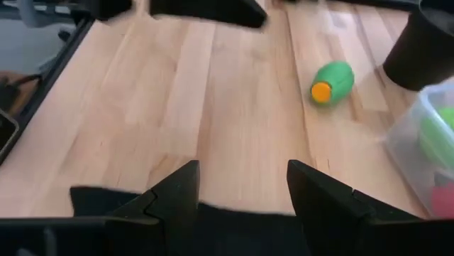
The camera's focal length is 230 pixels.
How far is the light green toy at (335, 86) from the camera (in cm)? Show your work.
Actual size ≈ 5.1 cm
Edge pixels: (319, 70), (345, 96)
Size in the image = √((345 - 319)² + (96 - 70)²) = 37 px
Depth = focal length · actual size / size in the image = 230 · 5.1 / 37 = 31.7 cm
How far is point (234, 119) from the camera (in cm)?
29.7
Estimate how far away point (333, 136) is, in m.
0.301
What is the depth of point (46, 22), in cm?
35.7
